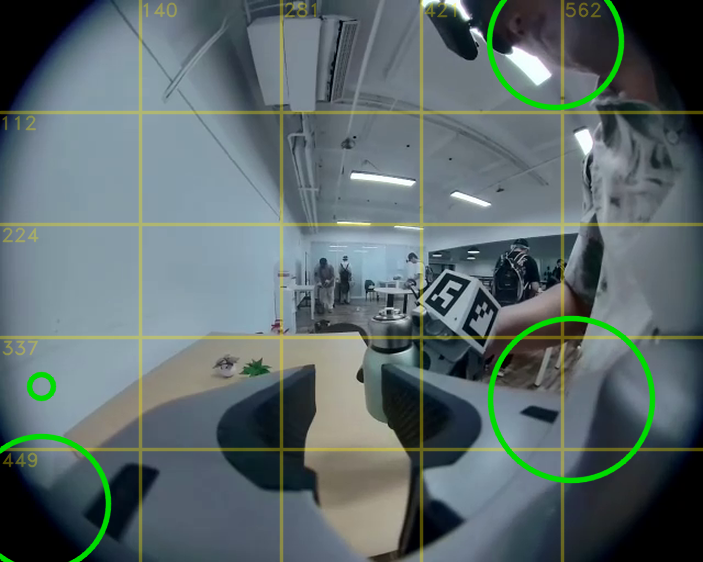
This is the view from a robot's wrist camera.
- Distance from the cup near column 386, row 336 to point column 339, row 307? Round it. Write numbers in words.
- Five hundred centimetres
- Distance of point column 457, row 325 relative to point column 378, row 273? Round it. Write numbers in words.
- Five hundred forty-six centimetres
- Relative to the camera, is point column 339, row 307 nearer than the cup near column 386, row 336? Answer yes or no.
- No
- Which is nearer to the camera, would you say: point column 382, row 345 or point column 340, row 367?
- Point column 382, row 345
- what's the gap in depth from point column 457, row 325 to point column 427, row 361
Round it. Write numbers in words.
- Four centimetres
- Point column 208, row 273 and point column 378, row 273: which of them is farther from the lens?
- Point column 378, row 273
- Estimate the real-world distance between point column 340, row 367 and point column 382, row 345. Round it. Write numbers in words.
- Fifty-eight centimetres
